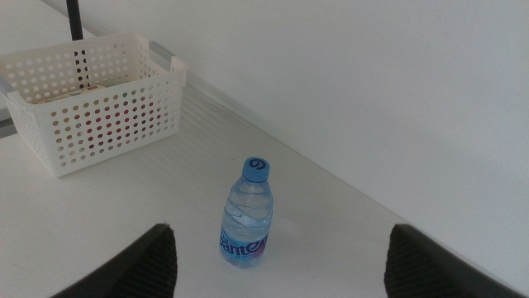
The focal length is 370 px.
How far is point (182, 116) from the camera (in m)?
0.808
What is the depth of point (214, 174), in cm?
67.6
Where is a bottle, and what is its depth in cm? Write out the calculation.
Position in the image: (245, 218)
Endpoints: (224, 207), (272, 216)
Size in the image = sqrt((272 - 224)^2 + (216 - 207)^2) = 49 px
Physical size ≈ 6.2 cm
Distance = focal length * physical size / size in the image = 370 * 6.2 / 49 = 46.8 cm
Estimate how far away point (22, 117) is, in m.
0.544
